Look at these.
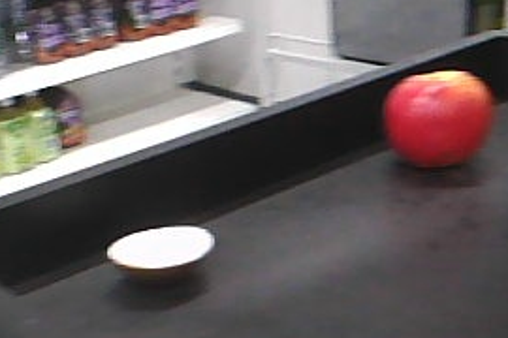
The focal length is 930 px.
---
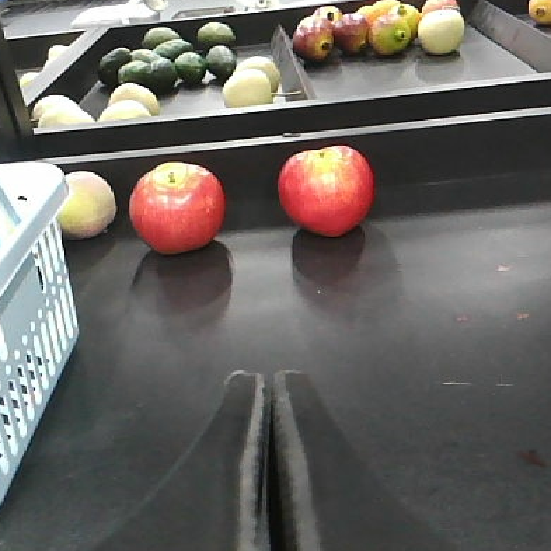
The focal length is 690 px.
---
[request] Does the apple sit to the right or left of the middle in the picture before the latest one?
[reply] right
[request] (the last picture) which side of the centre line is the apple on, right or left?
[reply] left
